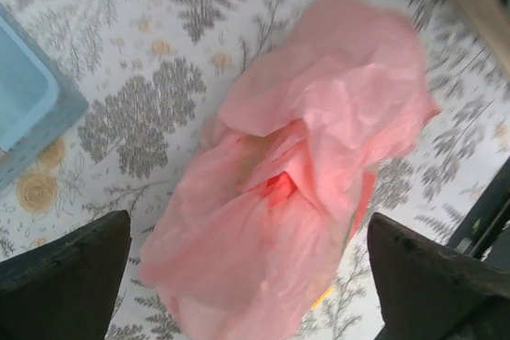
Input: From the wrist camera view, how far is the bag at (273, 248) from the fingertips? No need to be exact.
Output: 9 centimetres
